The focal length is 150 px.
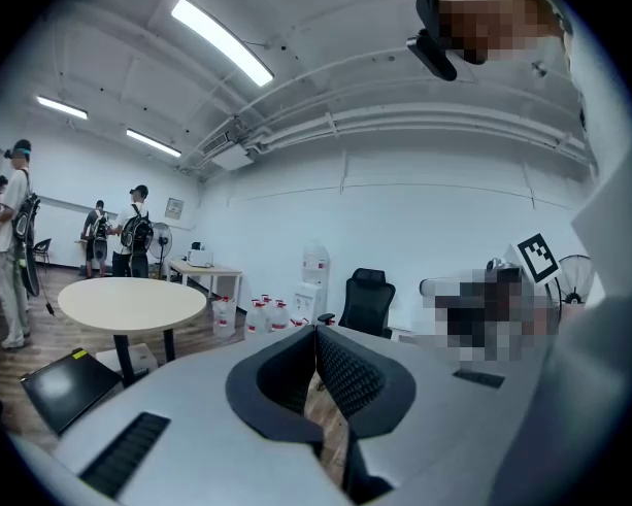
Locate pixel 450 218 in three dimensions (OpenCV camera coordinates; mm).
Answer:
(1586, -391, 1485)

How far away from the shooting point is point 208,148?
2600 mm

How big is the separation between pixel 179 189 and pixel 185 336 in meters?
4.82

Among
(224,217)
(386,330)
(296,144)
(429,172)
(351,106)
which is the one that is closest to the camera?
(386,330)

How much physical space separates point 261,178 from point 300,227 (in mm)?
1708

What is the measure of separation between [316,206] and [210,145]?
276.3cm

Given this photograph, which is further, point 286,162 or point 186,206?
point 186,206

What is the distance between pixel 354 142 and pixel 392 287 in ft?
7.58

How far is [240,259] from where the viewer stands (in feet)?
10.07

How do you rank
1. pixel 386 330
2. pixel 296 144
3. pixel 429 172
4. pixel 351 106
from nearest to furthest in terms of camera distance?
pixel 386 330 → pixel 429 172 → pixel 351 106 → pixel 296 144

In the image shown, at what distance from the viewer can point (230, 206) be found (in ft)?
11.66

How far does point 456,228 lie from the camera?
144.0 cm

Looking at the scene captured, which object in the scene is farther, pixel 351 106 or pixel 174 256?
pixel 174 256

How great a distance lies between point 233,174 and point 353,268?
13.407 ft

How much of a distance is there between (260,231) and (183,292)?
6.566 ft

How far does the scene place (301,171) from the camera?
2.63 m

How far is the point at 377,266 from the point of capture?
1831mm

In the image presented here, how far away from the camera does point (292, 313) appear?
6.388ft

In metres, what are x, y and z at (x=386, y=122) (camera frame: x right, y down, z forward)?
(0.904, -1.664, 1.518)

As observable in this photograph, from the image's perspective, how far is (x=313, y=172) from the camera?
2497mm

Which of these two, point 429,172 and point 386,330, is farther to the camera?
point 429,172

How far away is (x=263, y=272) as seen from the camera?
2.71 m

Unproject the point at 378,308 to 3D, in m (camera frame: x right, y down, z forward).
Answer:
(0.682, 0.607, 1.576)
